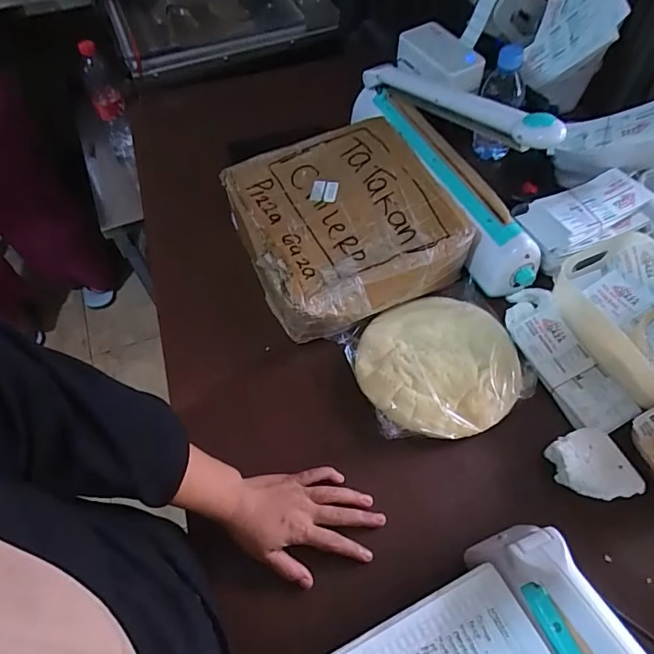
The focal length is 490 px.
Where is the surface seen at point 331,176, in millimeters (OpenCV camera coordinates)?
(7, -200, 674)

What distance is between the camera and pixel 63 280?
1.56m

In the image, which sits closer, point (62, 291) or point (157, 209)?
point (157, 209)

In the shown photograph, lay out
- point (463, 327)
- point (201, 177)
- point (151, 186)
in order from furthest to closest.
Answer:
point (151, 186) → point (201, 177) → point (463, 327)

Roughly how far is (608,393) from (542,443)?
4.09 inches

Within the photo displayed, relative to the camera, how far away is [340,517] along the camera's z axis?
0.49m

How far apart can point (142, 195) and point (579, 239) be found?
3.071ft

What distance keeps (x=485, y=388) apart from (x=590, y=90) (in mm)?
641

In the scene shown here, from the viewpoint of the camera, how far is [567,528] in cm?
49.6

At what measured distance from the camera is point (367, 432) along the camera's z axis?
55.9cm

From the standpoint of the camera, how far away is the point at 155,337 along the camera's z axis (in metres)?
1.60

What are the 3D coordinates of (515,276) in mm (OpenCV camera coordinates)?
(236, -63, 621)

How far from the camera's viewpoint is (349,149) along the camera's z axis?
688 mm

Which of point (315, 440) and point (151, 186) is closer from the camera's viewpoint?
point (315, 440)

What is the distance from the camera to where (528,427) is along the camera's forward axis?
1.796 ft

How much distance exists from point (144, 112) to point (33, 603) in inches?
39.24

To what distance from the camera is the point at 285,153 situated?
26.87 inches

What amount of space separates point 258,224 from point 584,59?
571 mm

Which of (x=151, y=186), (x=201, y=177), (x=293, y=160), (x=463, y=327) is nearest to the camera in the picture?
(x=463, y=327)

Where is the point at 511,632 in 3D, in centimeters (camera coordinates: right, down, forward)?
(14.6, 24.3, 37.3)

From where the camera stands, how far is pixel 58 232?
4.744 ft

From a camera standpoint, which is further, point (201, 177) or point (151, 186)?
point (151, 186)

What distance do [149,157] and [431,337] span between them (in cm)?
76.9
